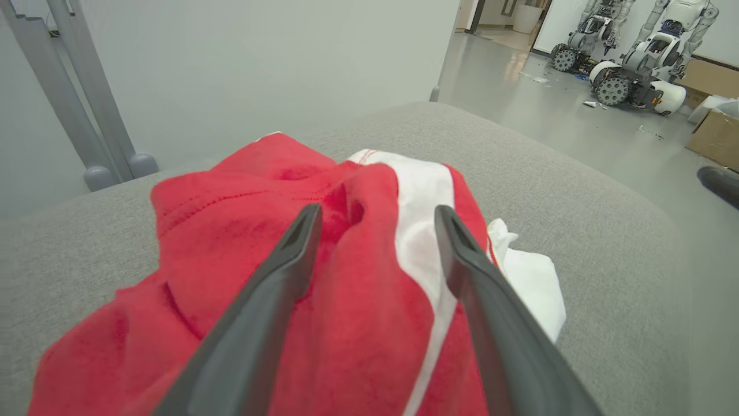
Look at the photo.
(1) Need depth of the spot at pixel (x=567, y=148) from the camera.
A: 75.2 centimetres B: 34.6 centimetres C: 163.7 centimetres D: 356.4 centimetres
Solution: C
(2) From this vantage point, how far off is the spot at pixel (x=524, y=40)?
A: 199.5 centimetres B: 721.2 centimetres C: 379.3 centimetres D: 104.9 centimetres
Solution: C
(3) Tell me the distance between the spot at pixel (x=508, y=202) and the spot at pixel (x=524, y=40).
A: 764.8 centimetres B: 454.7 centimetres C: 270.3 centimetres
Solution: B
